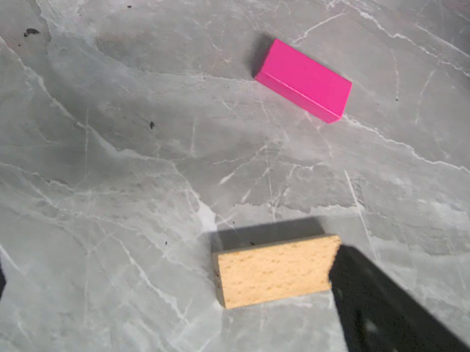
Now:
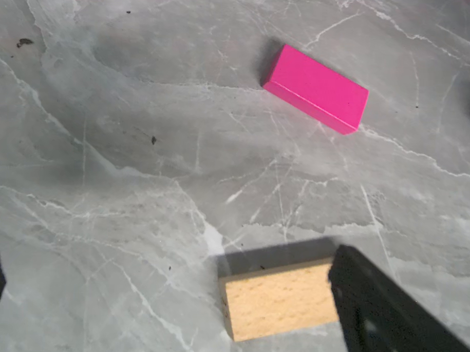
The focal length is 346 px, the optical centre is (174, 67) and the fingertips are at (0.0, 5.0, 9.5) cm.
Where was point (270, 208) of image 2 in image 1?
[260, 189]
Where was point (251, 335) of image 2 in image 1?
[241, 303]
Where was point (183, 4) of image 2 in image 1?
[180, 1]
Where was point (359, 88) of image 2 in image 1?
[344, 80]
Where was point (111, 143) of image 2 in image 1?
[112, 127]
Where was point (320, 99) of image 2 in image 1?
[308, 90]
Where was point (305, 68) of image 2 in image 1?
[294, 61]
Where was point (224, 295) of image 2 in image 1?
[216, 267]
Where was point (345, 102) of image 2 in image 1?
[330, 93]
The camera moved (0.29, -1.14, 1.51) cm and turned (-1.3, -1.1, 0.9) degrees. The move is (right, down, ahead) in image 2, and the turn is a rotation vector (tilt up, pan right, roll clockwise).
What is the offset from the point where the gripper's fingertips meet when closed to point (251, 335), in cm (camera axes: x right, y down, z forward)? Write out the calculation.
Match in image 1: (241, 303)
Lens distortion: small
With the camera's turn undone = (241, 303) rotated by (1.3, 1.1, -0.9) degrees = (250, 291)
Parallax in y = 291 - 335 = -44 px
Pixels from centre = 291 - 67 = 224 px
Depth = (focal length · move down - pixels from centre · move ahead) / parallax = (346 · (-1.14) - 224 · 1.51) / (-44) = (-394.44 - 338.24) / (-44) = -732.68 / (-44) = 16.7 cm
Right of the camera ≈ 3.8 cm
Down from the camera ≈ 12.2 cm
From the fingertips = (right, down, depth) - fingertips = (3.8, 12.2, 16.7) - (0.0, 5.0, 9.5) = (3.8, 7.2, 7.2) cm
If I closed now, would that point be between the fingertips? no
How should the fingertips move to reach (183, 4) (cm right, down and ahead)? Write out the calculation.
Match in image 1: (180, 1)
Lens distortion: small
With the camera's turn undone = (180, 1) rotated by (1.3, 1.1, -0.9) degrees = (186, -7)
Parallax in y = -7 - 4 = -11 px
Pixels from centre = -7 - 67 = -74 px
Depth = (focal length · move down - pixels from centre · move ahead) / parallax = (346 · (-1.14) - (-74) · 1.51) / (-11) = (-394.44 - (-111.74)) / (-11) = -282.7 / (-11) = 25.7 cm
Right of the camera ≈ 0.7 cm
Down from the camera ≈ -4.4 cm
From the fingertips = (right, down, depth) - fingertips = (0.7, -4.4, 25.7) - (0.0, 5.0, 9.5) = (0.7, -9.4, 16.2) cm
If I closed now, would that point be between the fingertips? no
